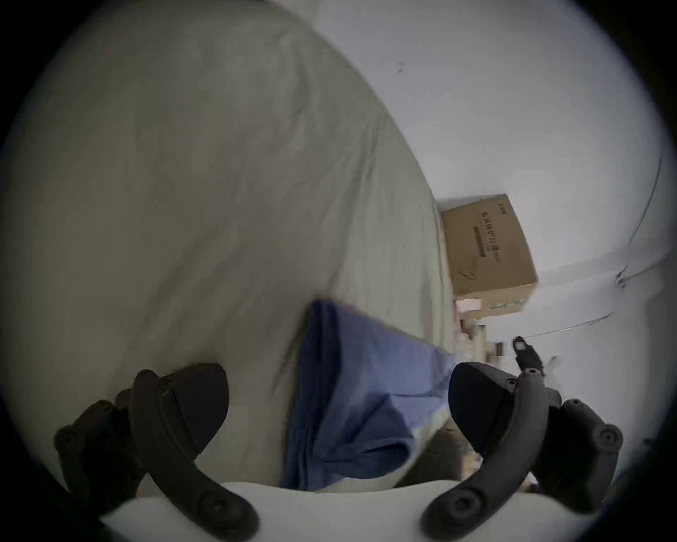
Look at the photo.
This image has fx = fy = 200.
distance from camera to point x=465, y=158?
32.1 inches
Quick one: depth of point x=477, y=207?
40.9 inches
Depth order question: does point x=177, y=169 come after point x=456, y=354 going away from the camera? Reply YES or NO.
NO
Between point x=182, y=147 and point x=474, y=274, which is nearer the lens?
point x=182, y=147
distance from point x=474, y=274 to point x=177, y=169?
45.6 inches
